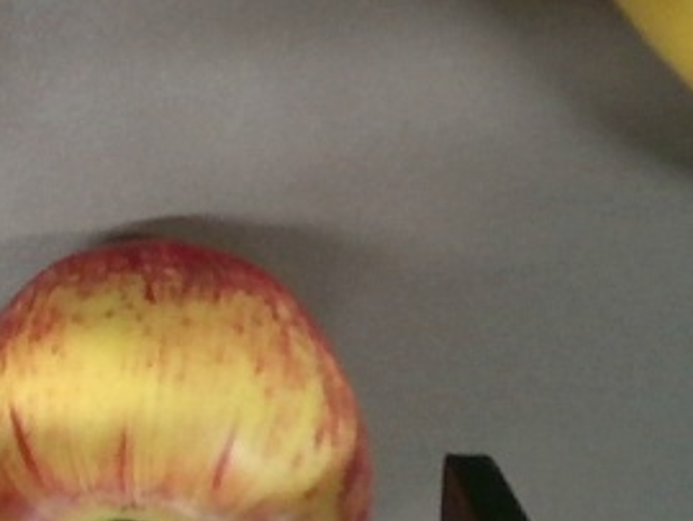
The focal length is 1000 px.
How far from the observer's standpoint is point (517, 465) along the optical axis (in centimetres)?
21.8

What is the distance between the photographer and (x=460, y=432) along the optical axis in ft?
0.704

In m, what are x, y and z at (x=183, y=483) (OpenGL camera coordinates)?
(-0.022, -0.030, -0.138)

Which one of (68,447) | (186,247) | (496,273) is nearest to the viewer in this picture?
(68,447)

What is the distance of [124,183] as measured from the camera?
0.625 feet

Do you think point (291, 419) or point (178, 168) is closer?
point (291, 419)

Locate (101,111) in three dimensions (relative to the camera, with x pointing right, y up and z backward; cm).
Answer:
(-4.7, 2.8, -18.5)

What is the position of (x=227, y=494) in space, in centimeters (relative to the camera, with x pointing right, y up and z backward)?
(-1.7, -3.2, -14.0)

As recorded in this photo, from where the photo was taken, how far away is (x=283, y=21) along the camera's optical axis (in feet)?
0.601

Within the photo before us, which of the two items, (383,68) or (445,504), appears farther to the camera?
(383,68)

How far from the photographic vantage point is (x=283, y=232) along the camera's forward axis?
19.7 centimetres

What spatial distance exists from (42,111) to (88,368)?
0.066m

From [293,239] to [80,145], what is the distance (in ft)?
0.150

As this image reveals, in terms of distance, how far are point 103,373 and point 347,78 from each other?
0.078m

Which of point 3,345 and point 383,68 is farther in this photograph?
point 383,68

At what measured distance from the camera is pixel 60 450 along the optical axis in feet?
0.448

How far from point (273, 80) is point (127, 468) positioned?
0.081 meters

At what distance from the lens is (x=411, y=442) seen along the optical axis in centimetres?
21.4

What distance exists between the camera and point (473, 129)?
19.4 cm

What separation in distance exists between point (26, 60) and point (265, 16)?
1.82 inches

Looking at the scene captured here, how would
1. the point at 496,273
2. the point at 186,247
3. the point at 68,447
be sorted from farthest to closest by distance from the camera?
the point at 496,273, the point at 186,247, the point at 68,447

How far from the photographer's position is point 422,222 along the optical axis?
199mm
